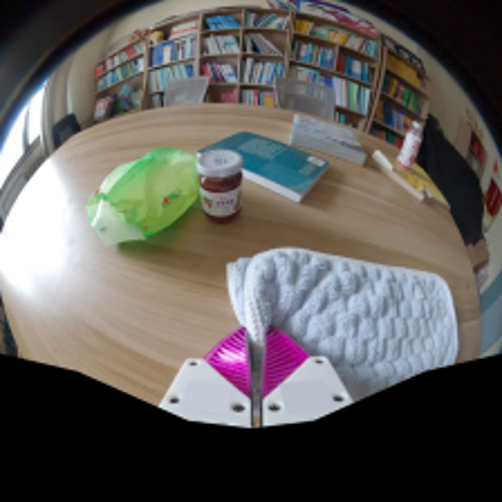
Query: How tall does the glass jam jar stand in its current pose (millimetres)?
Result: roughly 91 mm
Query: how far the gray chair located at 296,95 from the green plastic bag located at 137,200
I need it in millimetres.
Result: roughly 1319 mm
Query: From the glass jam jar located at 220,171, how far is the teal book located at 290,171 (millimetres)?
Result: roughly 177 mm
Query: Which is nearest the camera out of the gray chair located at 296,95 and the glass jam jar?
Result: the glass jam jar
